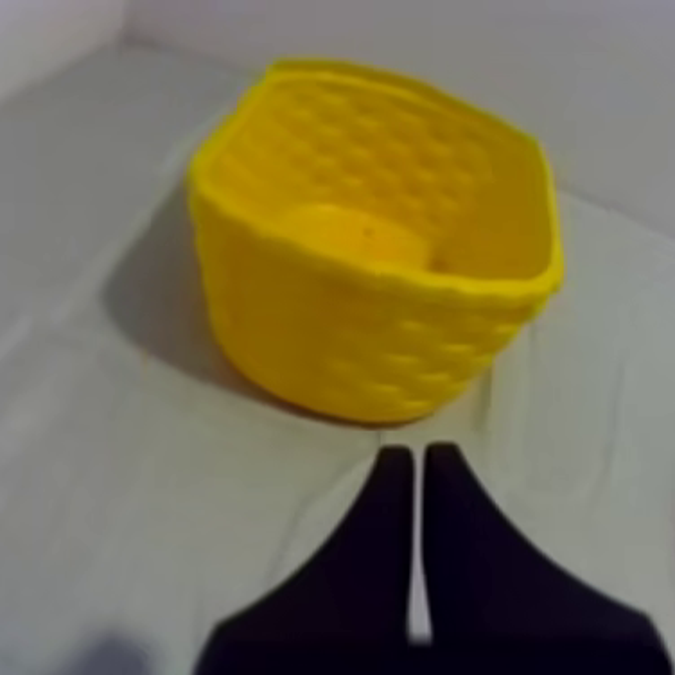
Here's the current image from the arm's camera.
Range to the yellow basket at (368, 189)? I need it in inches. 20.8
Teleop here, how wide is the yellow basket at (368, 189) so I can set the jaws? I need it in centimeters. 18.1
